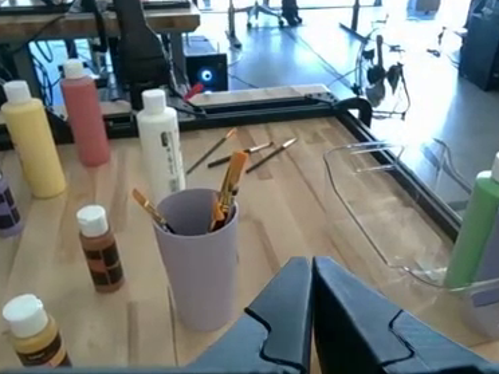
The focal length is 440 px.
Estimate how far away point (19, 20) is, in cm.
149.9
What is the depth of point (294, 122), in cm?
85.4
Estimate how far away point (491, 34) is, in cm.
308.6
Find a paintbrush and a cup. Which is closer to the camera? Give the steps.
Paintbrush: pixel (231, 132), depth ≈ 80.9 cm
Cup: pixel (197, 252), depth ≈ 37.5 cm
Comparison: 37.5 < 80.9
Closer to the camera: cup
